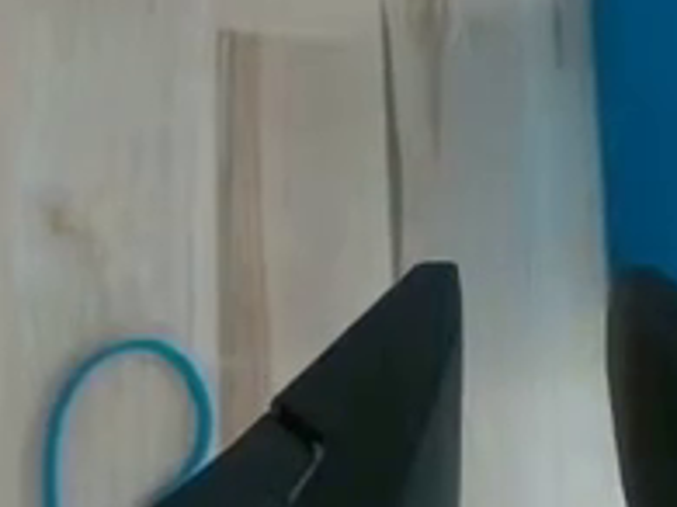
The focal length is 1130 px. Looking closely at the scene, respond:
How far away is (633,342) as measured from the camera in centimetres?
9.8

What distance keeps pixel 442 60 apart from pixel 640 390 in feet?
0.67

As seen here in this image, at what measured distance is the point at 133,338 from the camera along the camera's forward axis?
0.24m

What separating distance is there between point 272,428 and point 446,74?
0.23m

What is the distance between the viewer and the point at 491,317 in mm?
283

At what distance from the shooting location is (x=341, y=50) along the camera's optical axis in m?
0.28

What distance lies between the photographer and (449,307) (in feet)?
0.31

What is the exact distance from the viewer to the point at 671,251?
0.28 m

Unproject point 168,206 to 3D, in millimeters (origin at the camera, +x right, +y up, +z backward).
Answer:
(-36, 11, -251)

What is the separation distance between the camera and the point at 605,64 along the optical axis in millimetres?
307

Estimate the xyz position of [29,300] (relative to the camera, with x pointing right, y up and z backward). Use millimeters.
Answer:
(-61, -9, -236)

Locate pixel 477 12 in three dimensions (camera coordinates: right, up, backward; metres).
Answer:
(0.037, 0.065, -0.296)

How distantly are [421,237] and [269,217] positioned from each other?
0.04 meters

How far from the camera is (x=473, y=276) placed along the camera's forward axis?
283 mm

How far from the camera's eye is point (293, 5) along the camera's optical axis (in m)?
0.27
